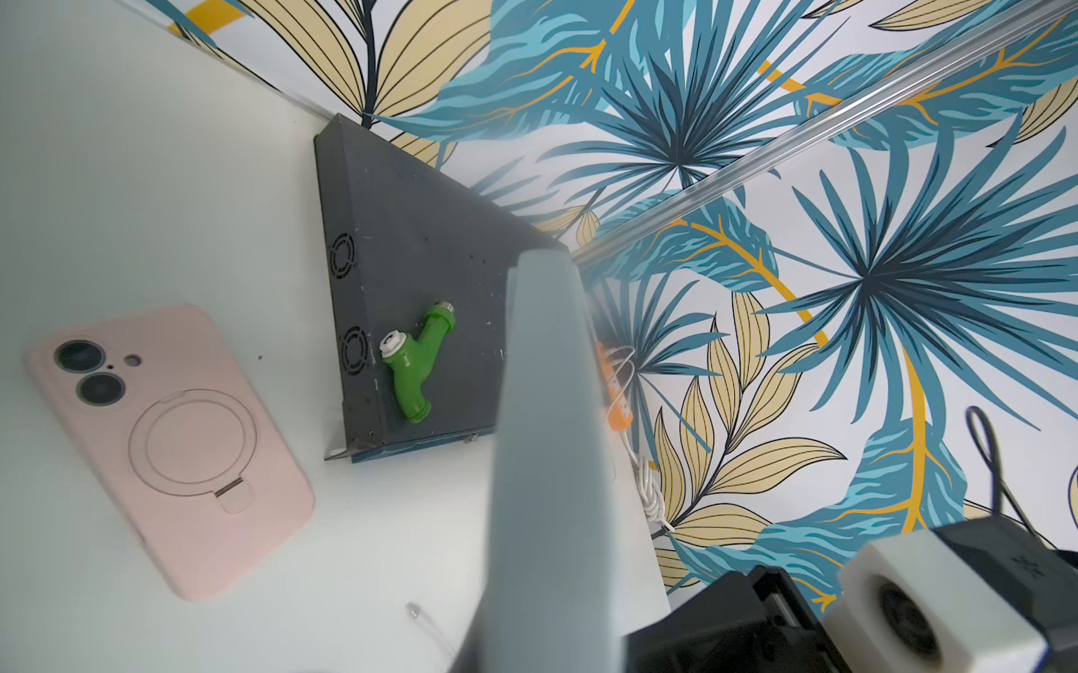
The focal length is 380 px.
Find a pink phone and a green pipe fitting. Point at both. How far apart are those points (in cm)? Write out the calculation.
Pink phone: pixel (144, 384), depth ≈ 20.6 cm
Green pipe fitting: pixel (410, 356), depth ≈ 29.1 cm
Difference across the image ≈ 11.7 cm
Depth difference = 29.1 − 20.6 = 8.5 cm
Straight-line distance = √(difference across the image² + depth difference²) = √(11.7² + 8.5²) = 14.5 cm
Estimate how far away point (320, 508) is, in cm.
26.6
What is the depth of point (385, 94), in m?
0.40
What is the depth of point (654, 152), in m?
0.62
